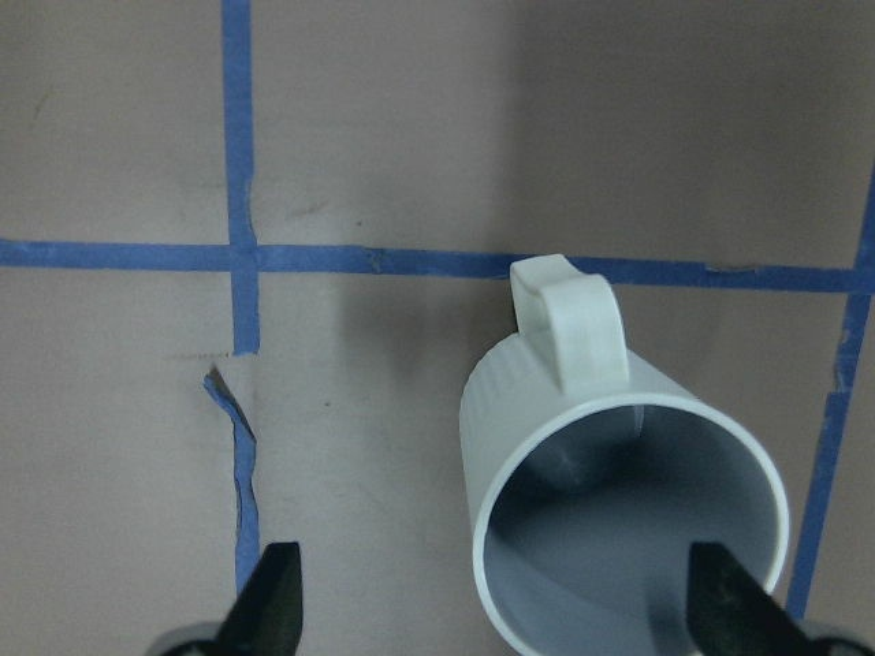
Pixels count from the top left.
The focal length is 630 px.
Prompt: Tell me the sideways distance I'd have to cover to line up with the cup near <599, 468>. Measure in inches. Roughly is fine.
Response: right 2 inches

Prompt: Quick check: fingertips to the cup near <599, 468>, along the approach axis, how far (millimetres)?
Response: 97 millimetres

